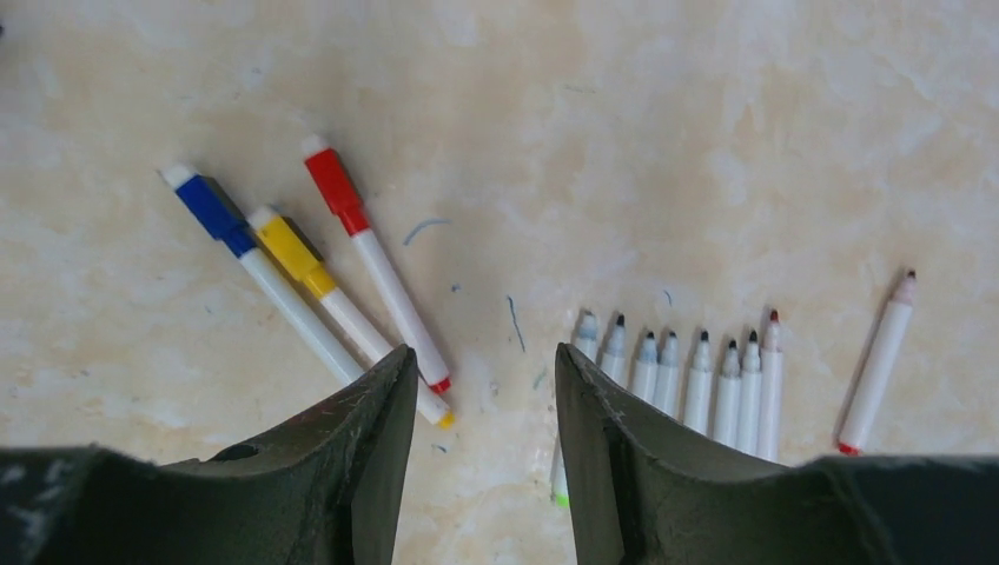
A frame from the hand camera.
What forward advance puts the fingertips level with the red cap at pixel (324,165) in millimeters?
77 mm
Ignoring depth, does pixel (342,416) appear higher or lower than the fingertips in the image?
lower
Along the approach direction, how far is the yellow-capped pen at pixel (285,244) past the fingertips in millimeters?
56 mm
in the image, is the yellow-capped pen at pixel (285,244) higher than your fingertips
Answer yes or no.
yes
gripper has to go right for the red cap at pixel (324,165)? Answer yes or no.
no
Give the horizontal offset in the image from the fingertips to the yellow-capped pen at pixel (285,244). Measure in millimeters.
left by 77 mm
